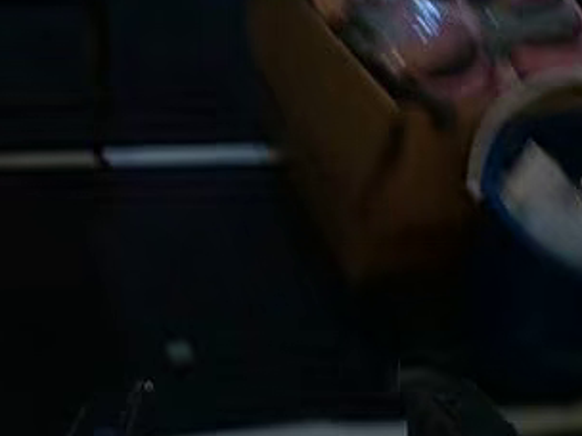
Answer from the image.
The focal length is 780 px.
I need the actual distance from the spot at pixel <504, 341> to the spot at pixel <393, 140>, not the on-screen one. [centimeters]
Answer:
That's roughly 29.3 centimeters.
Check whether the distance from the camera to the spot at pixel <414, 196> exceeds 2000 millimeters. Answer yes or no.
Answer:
no
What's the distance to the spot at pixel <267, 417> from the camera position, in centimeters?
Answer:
Somewhere near 96.5 centimeters.
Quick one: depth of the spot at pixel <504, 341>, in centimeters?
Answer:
The camera is 101.2 centimeters from the spot at pixel <504, 341>.
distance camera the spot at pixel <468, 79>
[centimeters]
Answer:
The depth is 103.8 centimeters.
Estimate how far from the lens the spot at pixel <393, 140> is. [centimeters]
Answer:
That's 99.8 centimeters.
